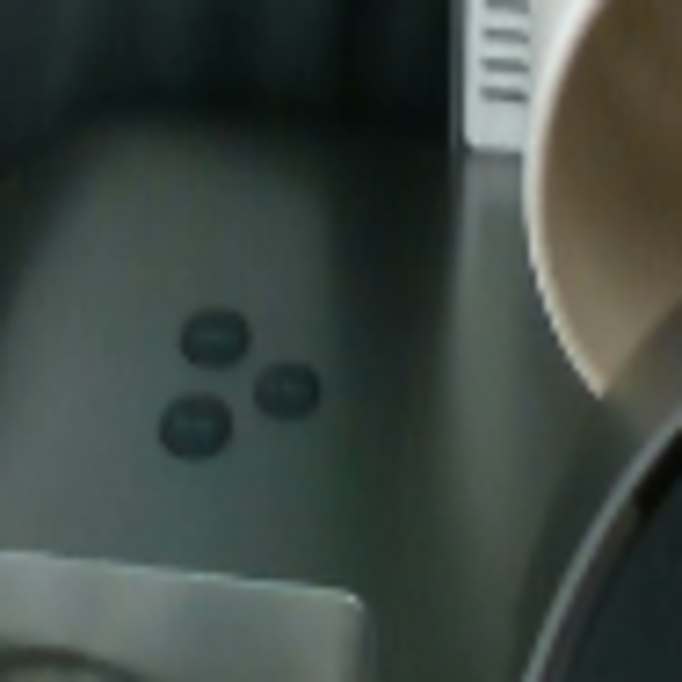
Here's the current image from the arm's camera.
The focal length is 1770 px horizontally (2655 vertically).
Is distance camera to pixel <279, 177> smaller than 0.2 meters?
No

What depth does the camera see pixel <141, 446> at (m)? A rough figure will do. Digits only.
0.39

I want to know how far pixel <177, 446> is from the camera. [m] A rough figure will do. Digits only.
0.39

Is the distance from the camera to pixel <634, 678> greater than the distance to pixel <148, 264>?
No

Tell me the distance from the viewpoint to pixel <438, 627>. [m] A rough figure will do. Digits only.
0.36

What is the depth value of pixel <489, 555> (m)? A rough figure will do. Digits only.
0.37

